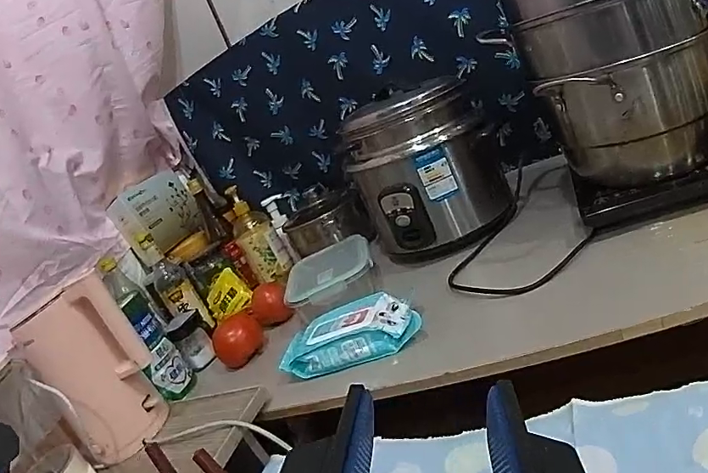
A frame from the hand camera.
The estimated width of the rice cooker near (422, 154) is 9.2 inches.
